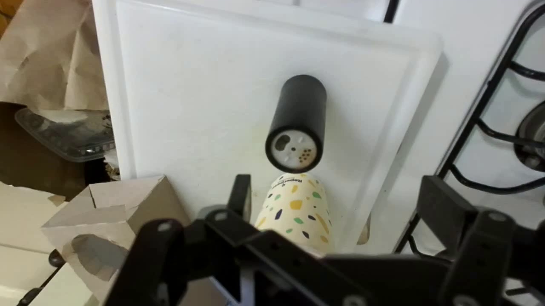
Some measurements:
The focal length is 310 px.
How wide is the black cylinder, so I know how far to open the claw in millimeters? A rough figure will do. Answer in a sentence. The black cylinder is roughly 35 mm across.
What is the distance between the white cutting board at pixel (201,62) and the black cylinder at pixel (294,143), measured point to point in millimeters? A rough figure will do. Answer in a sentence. The white cutting board at pixel (201,62) and the black cylinder at pixel (294,143) are 131 mm apart.
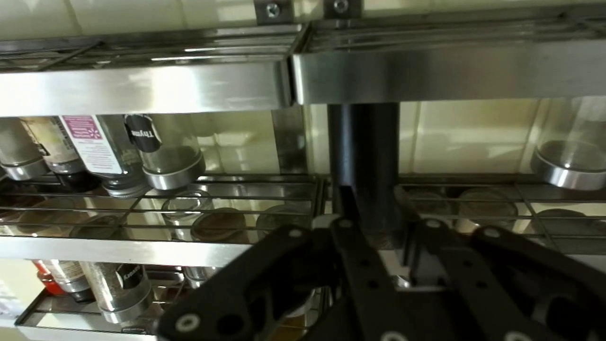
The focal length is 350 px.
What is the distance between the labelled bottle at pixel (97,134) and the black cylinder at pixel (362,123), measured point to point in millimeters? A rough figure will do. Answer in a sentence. The labelled bottle at pixel (97,134) and the black cylinder at pixel (362,123) are 182 mm apart.
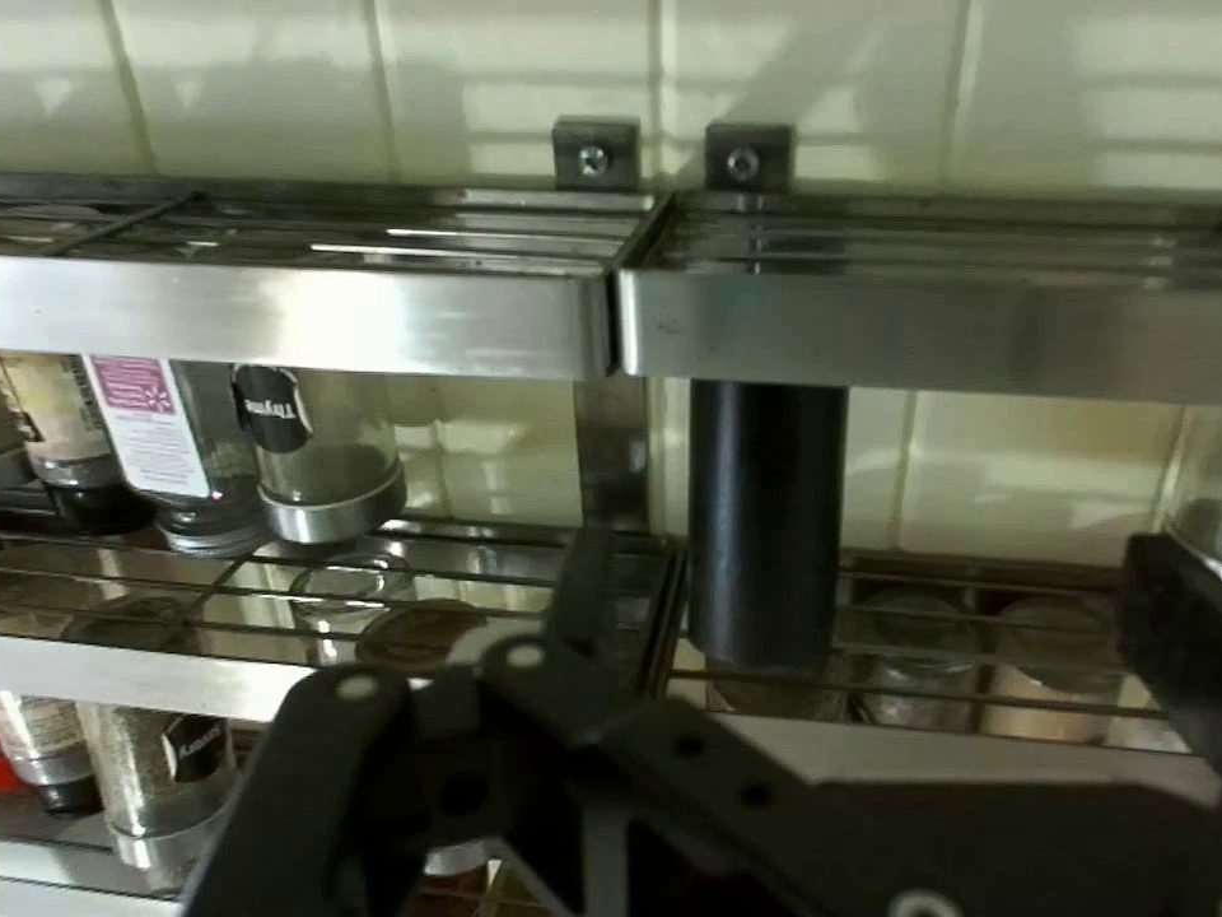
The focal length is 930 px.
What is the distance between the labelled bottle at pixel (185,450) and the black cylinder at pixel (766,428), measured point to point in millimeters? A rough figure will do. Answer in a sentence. The labelled bottle at pixel (185,450) and the black cylinder at pixel (766,428) are 184 mm apart.
